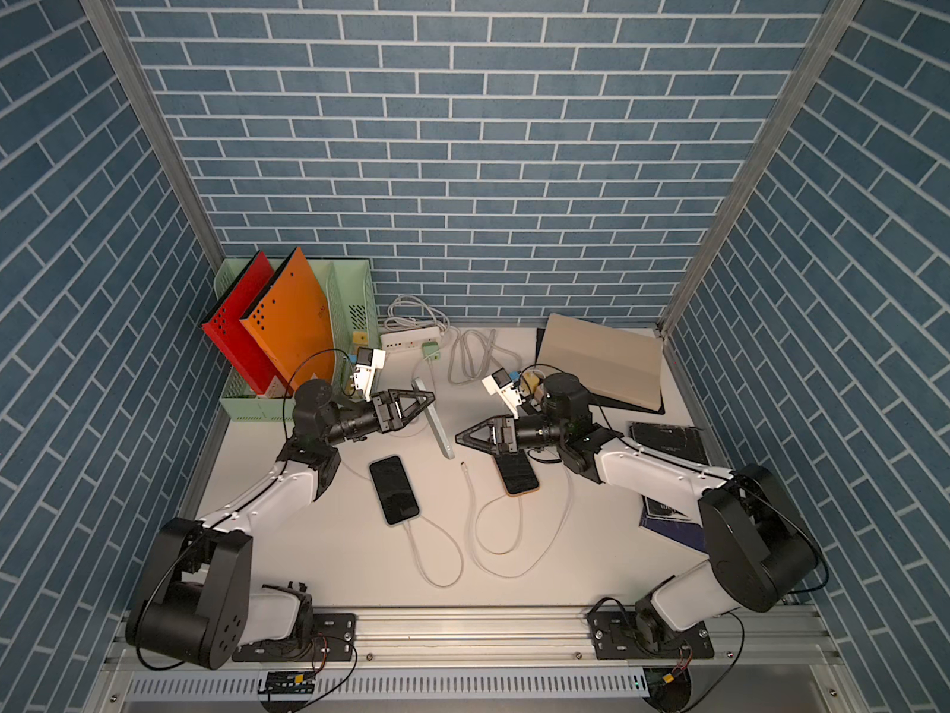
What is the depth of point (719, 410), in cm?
105.0
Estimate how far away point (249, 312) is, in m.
0.821
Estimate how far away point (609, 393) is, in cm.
108.7
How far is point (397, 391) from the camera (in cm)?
69.9
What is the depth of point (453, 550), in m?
0.851
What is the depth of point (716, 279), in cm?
106.3
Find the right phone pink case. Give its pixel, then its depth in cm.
(515, 468), 94.3 cm
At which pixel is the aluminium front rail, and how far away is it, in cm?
(740, 634), 68.8 cm
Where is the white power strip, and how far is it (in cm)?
(413, 341), 115.9 cm
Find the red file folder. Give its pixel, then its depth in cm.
(224, 322), 84.4 cm
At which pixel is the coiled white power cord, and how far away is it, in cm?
(470, 355), 117.8 cm
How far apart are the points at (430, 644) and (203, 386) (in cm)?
75.6
